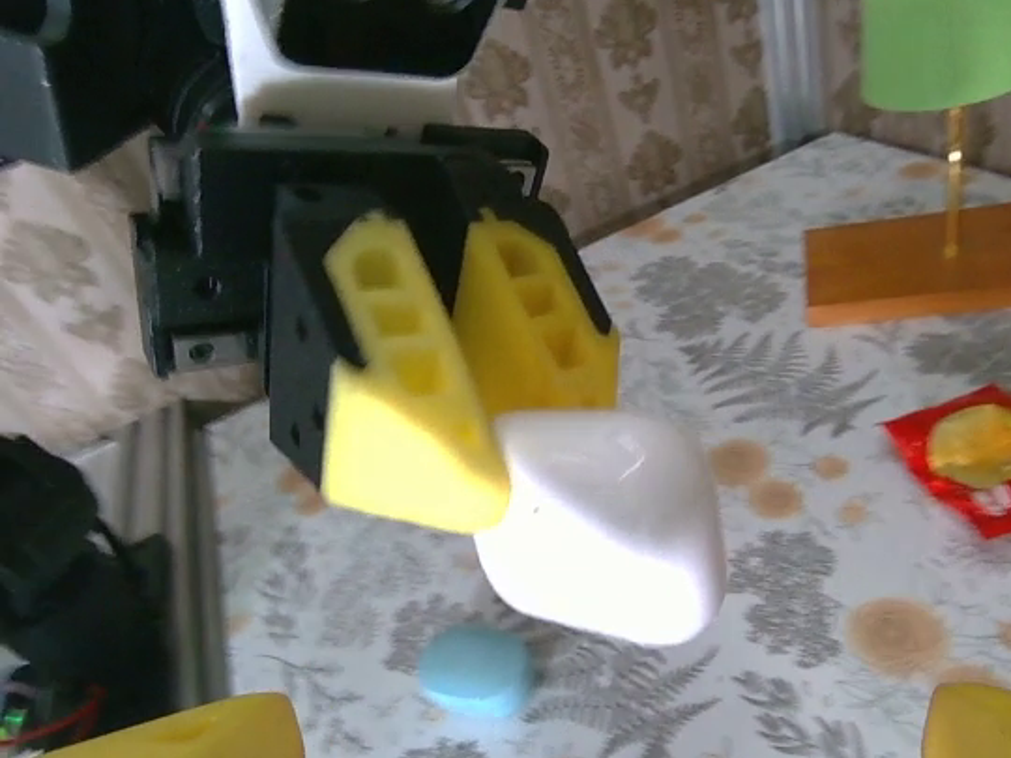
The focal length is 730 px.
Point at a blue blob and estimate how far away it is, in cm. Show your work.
Location: (472, 669)
Edge pixels: (421, 657), (532, 684)
Span in the image = √((532 - 421)² + (684 - 657)²) = 114 px
Actual span ≈ 5.8 cm
Distance from the camera = focal length × actual span / span in the image = 730 × 5.8 / 114 = 37.1 cm
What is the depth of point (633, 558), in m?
0.12
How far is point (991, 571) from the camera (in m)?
0.35
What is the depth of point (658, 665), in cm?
36.0
